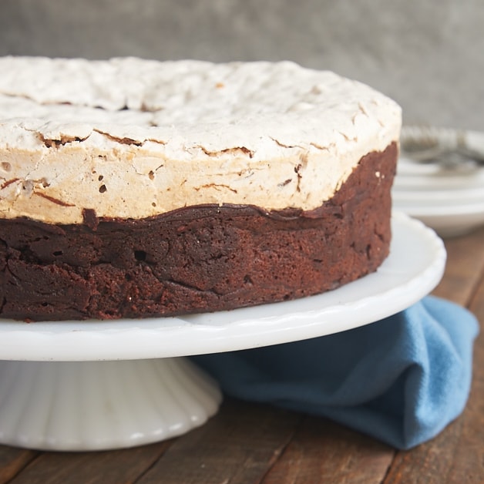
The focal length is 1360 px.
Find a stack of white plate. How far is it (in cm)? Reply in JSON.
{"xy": [463, 182], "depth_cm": 68.5}
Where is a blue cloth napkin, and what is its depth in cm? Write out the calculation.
Pixel: (366, 372)
Edges: (199, 365), (470, 368)
Apparent size = sqrt((470 - 199)^2 + (368 - 365)^2) = 271 px
True size: about 10.4 cm
Distance = focal length * true size / apparent size = 1360 * 10.4 / 271 = 52.2 cm
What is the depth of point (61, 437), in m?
0.497
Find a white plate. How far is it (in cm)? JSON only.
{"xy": [460, 193], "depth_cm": 68.6}
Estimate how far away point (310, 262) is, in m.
0.500
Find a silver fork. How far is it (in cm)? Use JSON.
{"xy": [442, 148], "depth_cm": 73.0}
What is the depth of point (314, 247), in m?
0.500
